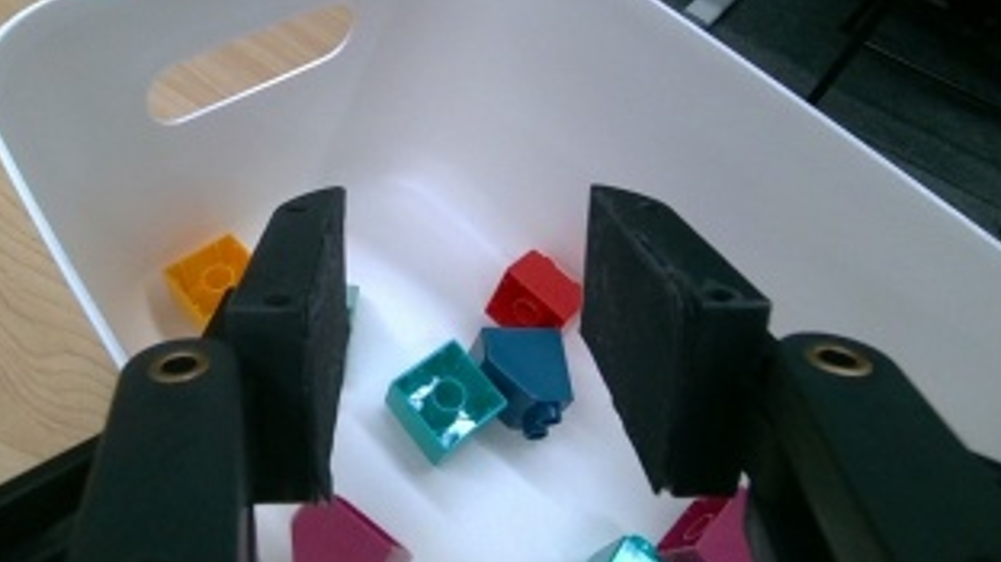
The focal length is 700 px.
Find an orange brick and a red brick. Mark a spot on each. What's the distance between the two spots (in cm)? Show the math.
Orange brick: at (206, 277), depth ≈ 26.9 cm
Red brick: at (534, 287), depth ≈ 27.4 cm
Offset across the image ≈ 12.7 cm
Depth offset = 27.4 - 26.9 = 0.5 cm
Distance = √(offset across the image² + depth offset²) = √(12.7² + 0.5²) = 12.7 cm
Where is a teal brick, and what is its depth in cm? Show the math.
Pixel: (447, 396)
Opposite edges: (405, 430), (481, 371)
Apparent size = √((481 - 405)² + (430 - 371)²) = 96 px
Real size ≈ 3.5 cm
Distance from the camera = focal length × real size / apparent size = 700 × 3.5 / 96 = 25.5 cm
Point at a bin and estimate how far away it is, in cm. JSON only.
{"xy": [117, 33], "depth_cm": 19.4}
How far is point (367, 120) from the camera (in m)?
0.300
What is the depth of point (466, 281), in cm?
30.8
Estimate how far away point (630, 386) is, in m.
0.084
